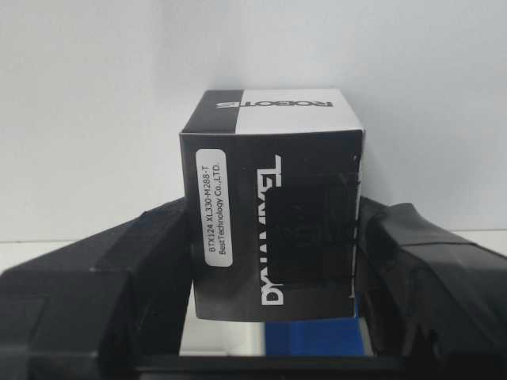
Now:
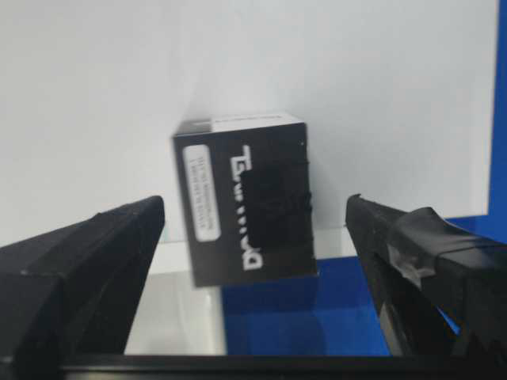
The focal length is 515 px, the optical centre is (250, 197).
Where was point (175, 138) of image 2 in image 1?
[186, 137]
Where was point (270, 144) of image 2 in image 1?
[310, 156]
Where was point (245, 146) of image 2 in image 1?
[277, 156]
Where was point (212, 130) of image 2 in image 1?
[237, 126]
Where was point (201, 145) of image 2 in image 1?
[217, 150]
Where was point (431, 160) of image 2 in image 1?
out of view
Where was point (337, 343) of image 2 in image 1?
hidden
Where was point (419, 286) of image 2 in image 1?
on the gripper
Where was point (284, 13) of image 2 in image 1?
out of view
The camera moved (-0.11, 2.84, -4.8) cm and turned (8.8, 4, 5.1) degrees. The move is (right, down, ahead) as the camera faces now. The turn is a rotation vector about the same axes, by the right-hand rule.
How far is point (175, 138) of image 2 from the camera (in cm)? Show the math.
In image 1: (186, 137)
Lens distortion: small
Without the rotation = (186, 137) rotated by (-8.8, -4, -5.1) degrees = (148, 224)
Parallax in y = 224 - 138 = 86 px
Pixels from centre = 224 - 197 = 27 px
Depth = (focal length * move down - pixels from centre * move ahead) / parallax = (515 * 2.84 - 27 * (-4.8)) / 86 = (1462.6 - (-129.6)) / 86 = 1592.2 / 86 = 18.5 cm
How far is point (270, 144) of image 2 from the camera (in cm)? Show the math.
In image 1: (310, 156)
Lens distortion: small
Without the rotation = (310, 156) rotated by (-8.8, -4, -5.1) degrees = (273, 232)
Parallax in y = 232 - 144 = 88 px
Pixels from centre = 232 - 197 = 35 px
Depth = (focal length * move down - pixels from centre * move ahead) / parallax = (515 * 2.84 - 35 * (-4.8)) / 88 = (1462.6 - (-168)) / 88 = 1630.6 / 88 = 18.5 cm
